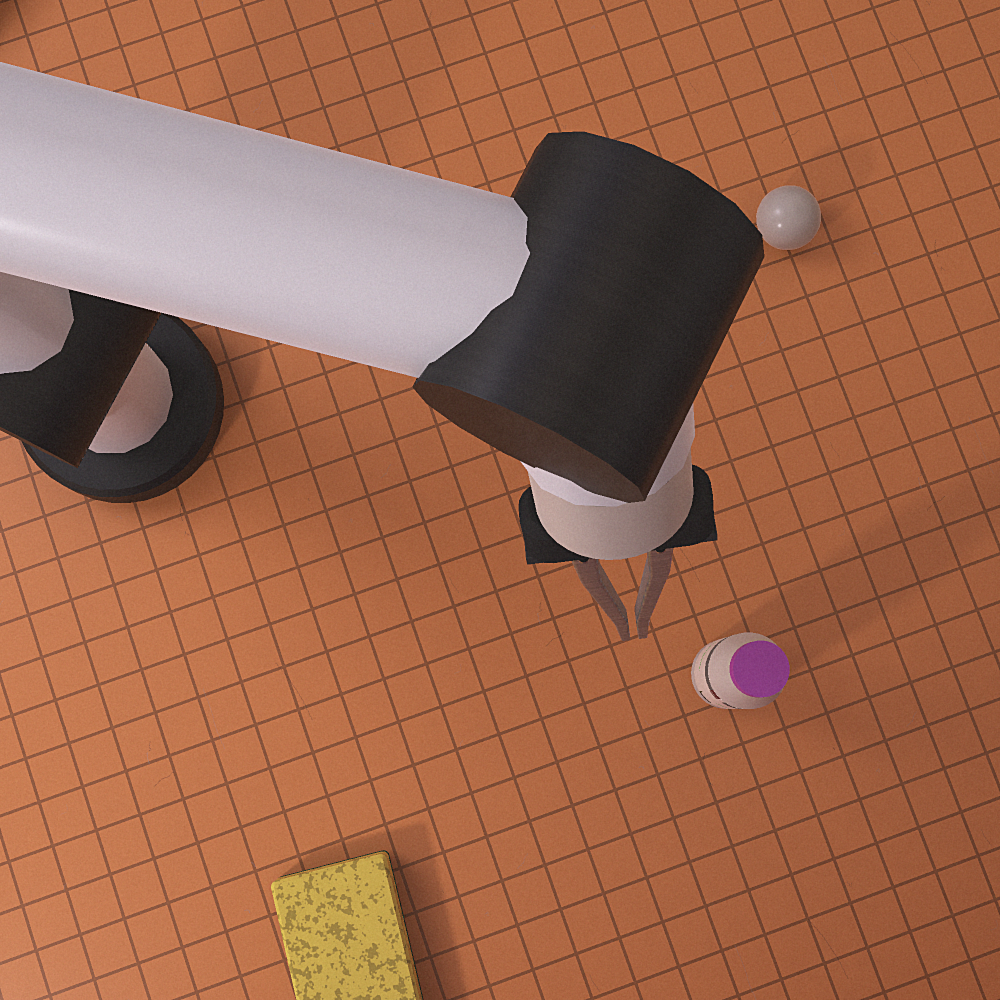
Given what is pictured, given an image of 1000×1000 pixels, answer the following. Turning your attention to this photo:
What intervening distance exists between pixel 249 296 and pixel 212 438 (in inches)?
16.69

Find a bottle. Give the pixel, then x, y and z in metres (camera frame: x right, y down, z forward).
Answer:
(740, 671), at (0.127, 0.091, 0.815)

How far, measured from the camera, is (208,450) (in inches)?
37.28

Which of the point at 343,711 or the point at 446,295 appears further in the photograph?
the point at 343,711

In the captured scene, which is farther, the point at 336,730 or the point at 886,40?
the point at 886,40

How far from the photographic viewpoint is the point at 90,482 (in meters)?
0.92

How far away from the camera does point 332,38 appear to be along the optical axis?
0.99m

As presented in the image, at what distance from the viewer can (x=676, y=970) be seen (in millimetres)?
917

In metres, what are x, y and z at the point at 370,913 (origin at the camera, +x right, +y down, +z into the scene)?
(-0.075, 0.240, 0.894)

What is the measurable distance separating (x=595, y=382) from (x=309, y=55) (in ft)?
1.83

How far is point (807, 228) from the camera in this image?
3.095ft

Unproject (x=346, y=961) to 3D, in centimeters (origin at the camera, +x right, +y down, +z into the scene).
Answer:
(-8.9, 26.7, 89.0)

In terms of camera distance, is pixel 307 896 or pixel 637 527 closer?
pixel 637 527

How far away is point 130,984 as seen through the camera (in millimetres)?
914

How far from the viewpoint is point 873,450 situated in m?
0.96

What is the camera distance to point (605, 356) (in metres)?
0.52

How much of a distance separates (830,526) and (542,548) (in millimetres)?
342

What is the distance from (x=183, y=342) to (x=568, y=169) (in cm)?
45.2
